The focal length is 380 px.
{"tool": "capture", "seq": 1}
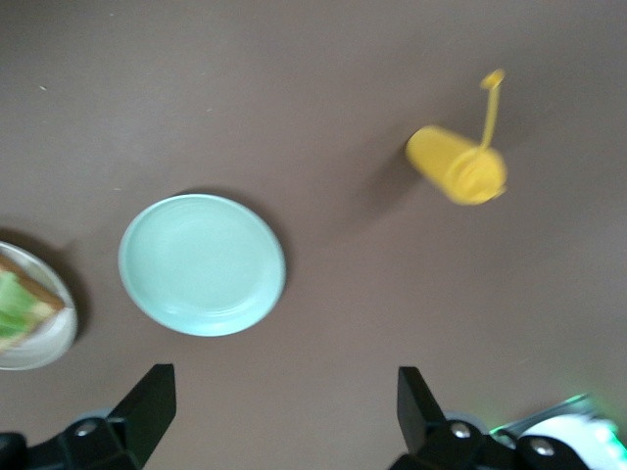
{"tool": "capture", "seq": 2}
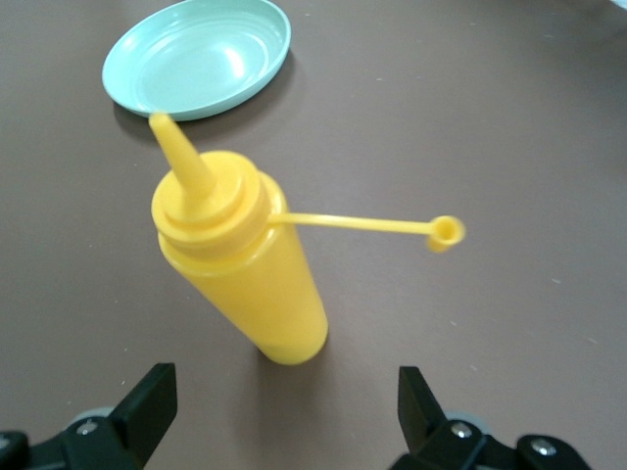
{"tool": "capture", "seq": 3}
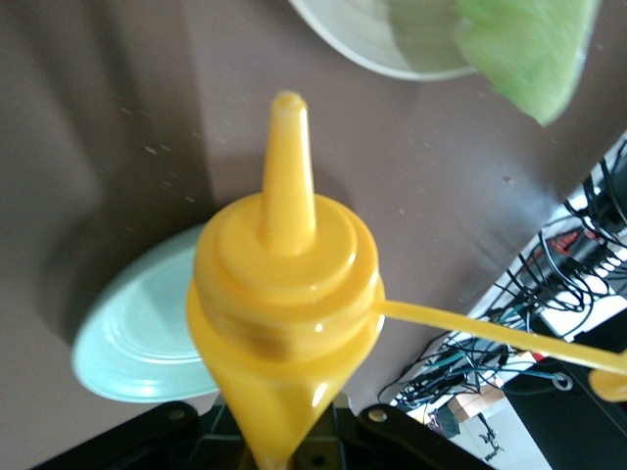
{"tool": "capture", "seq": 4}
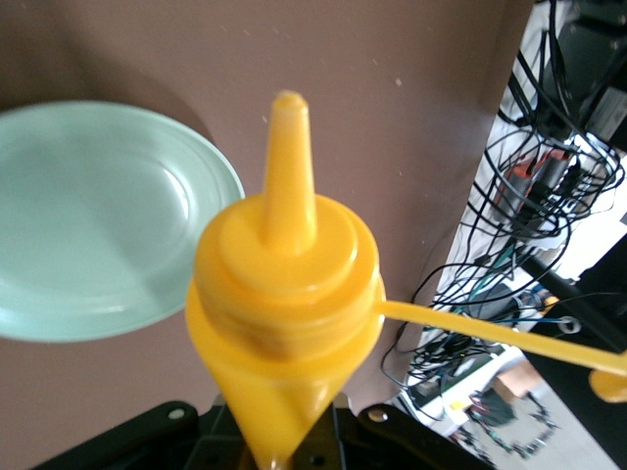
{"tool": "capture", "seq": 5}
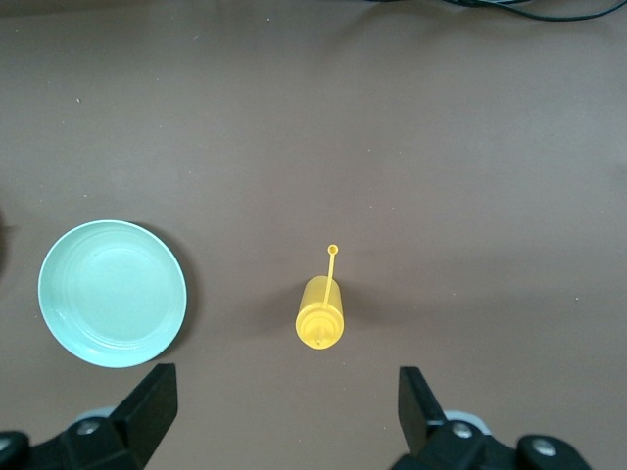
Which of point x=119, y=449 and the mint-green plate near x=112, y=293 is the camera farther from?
mint-green plate near x=112, y=293

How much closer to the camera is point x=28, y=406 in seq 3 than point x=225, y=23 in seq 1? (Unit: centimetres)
12.4

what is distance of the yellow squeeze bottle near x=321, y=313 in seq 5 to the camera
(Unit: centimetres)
36.5

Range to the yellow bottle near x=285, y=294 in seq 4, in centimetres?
8.8

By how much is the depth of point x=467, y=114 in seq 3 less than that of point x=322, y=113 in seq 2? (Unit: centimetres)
10.1

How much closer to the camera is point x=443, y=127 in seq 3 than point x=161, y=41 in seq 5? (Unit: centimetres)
24.2

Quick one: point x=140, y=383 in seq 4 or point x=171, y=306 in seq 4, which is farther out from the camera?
point x=140, y=383 in seq 4

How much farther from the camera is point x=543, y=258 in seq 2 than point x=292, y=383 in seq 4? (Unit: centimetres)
15.6

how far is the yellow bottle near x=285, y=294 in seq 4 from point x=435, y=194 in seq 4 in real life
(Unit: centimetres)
43.0

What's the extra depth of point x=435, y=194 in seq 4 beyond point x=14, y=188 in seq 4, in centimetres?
25.5

